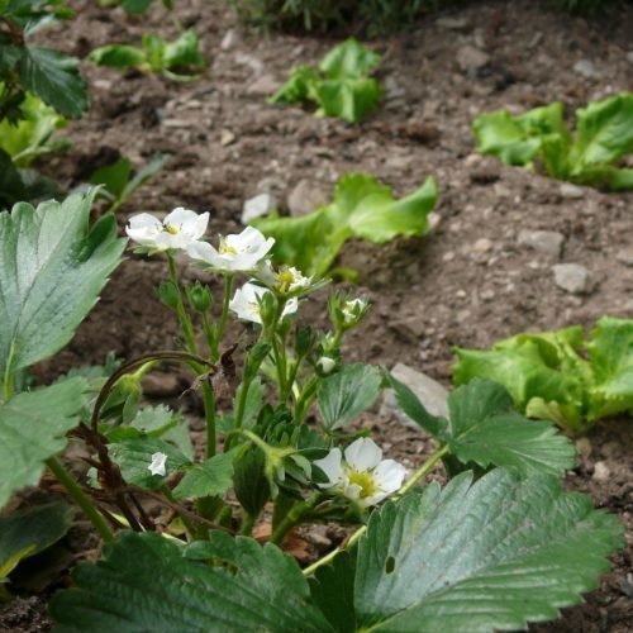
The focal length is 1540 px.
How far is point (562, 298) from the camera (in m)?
0.837
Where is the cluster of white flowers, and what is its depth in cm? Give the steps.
Location: (223, 257)
Edges: (133, 215), (299, 293)
Size in the image = √((299 − 133)² + (293 − 215)²) = 183 px
Actual size ≈ 6.6 cm
Distance = focal length × actual size / size in the image = 1540 × 6.6 / 183 = 55.5 cm
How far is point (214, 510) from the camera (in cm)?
59.7
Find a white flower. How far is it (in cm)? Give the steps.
Location: (362, 472)
Edges: (314, 462), (401, 482)
Size in the image = √((401 − 314)² + (482 − 462)²) = 89 px
Actual size ≈ 3.3 cm
Distance = focal length × actual size / size in the image = 1540 × 3.3 / 89 = 57.1 cm
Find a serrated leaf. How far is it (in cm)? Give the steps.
Location: (142, 460)
Edges: (110, 456), (190, 465)
Size in the image = √((190 − 110)² + (465 − 456)²) = 81 px
Actual size ≈ 2.9 cm
Distance = focal length × actual size / size in the image = 1540 × 2.9 / 81 = 55.1 cm
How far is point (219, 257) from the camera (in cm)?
54.5
